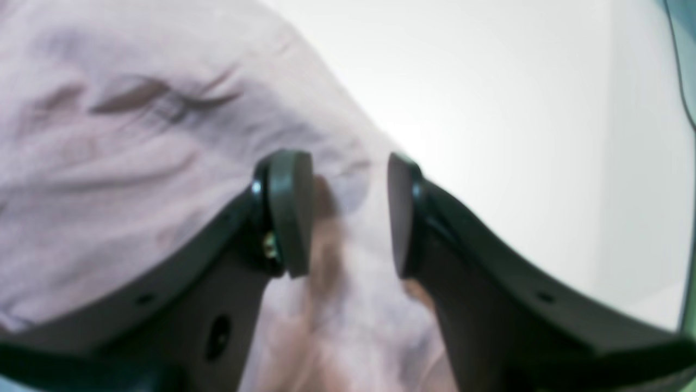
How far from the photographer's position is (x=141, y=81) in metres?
0.116

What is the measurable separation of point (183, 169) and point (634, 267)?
278 mm

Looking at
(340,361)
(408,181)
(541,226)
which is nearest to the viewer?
(408,181)

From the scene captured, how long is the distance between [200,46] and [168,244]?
8.3cm

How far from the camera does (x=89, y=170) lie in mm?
111

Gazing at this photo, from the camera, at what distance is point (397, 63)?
0.159 metres

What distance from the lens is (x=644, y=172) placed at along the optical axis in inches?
8.36

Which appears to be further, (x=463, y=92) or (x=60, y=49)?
(x=463, y=92)

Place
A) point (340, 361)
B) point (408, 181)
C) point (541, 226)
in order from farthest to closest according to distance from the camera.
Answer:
point (541, 226) → point (340, 361) → point (408, 181)

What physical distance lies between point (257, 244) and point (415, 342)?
9.5 cm

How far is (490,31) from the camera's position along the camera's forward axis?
18.2 cm

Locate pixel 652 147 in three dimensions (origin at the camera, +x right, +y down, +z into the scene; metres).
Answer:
(0.227, -0.036, 0.219)

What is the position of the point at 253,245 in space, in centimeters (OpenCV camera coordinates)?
(-2.7, 1.4, 8.6)

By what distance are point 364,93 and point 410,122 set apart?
0.029 m

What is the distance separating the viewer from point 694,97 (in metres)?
0.245

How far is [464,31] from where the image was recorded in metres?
0.176

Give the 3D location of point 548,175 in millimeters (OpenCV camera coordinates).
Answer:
(124, -13, 184)

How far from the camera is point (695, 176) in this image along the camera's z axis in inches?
9.12

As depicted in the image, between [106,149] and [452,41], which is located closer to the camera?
[106,149]

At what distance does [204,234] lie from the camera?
0.077 metres

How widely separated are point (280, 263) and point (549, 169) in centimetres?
17.5

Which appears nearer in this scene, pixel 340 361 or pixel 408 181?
pixel 408 181

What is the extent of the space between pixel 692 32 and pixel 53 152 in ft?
1.515
